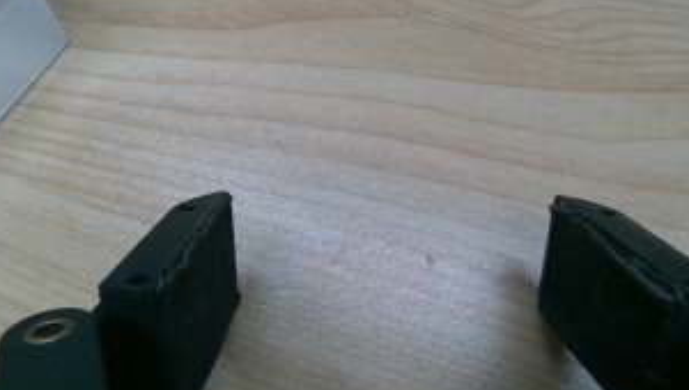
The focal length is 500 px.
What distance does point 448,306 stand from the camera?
0.341 feet

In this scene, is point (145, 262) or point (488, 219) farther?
point (488, 219)

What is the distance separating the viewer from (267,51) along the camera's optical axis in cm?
14.1

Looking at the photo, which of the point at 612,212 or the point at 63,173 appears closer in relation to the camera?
the point at 612,212

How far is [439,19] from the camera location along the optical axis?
148 mm

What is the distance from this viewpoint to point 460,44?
5.61 inches

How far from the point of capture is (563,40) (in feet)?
0.470

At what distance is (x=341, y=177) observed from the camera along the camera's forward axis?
0.120m

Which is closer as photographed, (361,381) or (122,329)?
(122,329)

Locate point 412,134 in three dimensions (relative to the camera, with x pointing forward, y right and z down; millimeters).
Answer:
(126, 17, -15)

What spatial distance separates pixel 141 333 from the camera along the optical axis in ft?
0.205

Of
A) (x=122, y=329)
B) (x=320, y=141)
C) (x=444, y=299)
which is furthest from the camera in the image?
(x=320, y=141)

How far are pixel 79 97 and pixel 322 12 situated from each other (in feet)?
0.234

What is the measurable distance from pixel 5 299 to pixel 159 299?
6.6cm

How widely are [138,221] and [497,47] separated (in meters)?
0.106

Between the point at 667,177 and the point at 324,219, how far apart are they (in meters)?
0.084

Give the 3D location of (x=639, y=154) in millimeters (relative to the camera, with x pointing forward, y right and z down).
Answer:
(123, 73, -10)

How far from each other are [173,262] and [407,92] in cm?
8.5

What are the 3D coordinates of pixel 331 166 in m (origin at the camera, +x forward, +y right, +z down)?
(0.122, -0.003, -0.007)

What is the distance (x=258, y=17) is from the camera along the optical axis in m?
0.148

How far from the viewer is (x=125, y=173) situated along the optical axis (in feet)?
0.396

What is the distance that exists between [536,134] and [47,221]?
0.392 feet

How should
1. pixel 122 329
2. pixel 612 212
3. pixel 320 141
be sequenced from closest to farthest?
pixel 122 329 → pixel 612 212 → pixel 320 141
